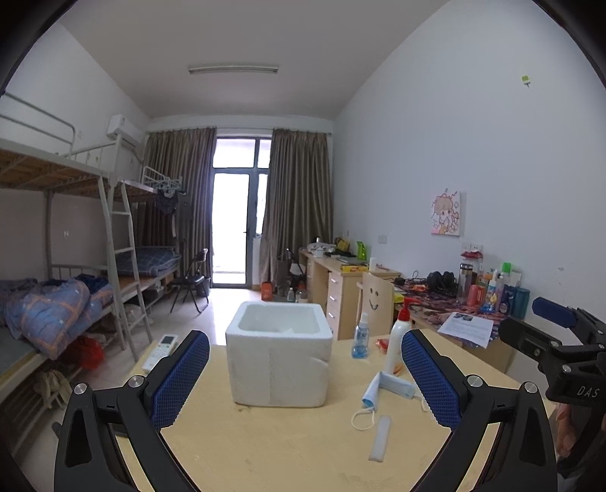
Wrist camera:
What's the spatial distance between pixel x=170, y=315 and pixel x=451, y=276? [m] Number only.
2.846

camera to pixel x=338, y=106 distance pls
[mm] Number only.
3210

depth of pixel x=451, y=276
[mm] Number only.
1227

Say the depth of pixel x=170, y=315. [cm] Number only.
243.2

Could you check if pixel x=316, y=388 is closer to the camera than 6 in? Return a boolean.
False

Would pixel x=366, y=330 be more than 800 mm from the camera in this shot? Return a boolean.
False

